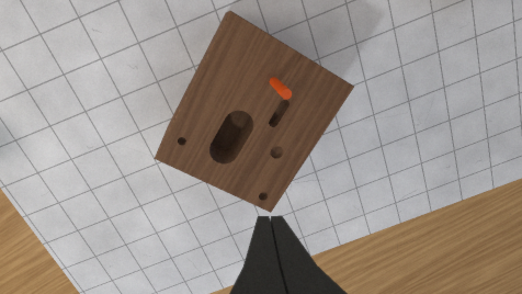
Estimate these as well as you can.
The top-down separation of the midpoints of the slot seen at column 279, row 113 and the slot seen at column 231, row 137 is 0.034 meters.
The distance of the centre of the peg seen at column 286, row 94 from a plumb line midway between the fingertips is 0.044 meters.
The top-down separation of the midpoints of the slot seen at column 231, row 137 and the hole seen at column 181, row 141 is 0.031 meters.
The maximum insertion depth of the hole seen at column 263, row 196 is 0.005 meters.
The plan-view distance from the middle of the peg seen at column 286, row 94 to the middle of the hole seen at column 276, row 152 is 0.046 meters.
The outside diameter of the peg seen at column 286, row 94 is 0.005 meters.
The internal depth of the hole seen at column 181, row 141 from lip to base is 0.004 meters.
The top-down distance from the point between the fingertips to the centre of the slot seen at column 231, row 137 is 0.010 meters.
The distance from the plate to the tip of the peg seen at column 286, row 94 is 0.038 meters.
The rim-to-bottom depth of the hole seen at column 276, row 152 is 0.004 meters.
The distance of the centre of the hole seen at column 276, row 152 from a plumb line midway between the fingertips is 0.022 meters.
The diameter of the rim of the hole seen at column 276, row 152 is 0.009 meters.
